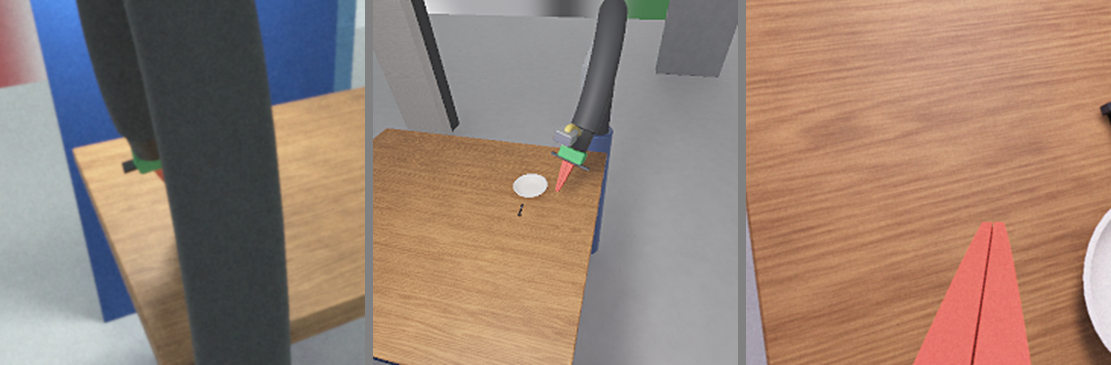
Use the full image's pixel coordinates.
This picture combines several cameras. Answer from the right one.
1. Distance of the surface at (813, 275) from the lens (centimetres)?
19.6 centimetres
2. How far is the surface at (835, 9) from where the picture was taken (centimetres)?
21.2 centimetres
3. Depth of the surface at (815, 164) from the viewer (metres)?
0.202 metres
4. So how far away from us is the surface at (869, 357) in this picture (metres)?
0.190 metres
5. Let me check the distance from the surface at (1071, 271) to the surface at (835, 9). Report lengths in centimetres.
17.6 centimetres
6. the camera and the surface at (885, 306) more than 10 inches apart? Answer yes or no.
no
